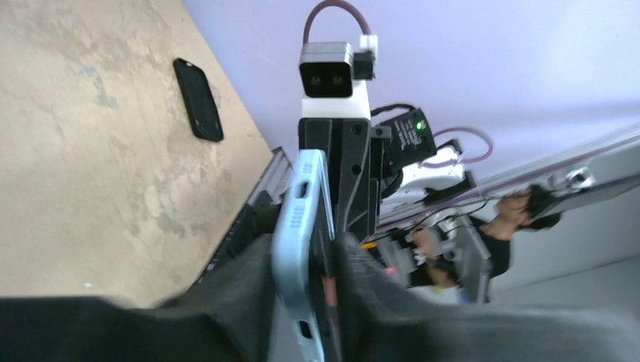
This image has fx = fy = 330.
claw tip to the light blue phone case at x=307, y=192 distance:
31 millimetres
